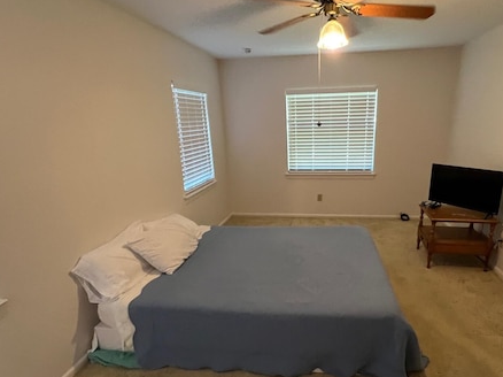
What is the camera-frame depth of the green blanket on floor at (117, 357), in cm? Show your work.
Edge pixels: (88, 357), (137, 361)
Physical size across the line of sight ≈ 33.6 cm
Size in pixels = √((137 - 88)² + (361 - 357)²) = 49 px
Focal length ≈ 310 px
Depth = focal length · physical size / size in pixels = 310 · 33.6 / 49 = 212.6 cm
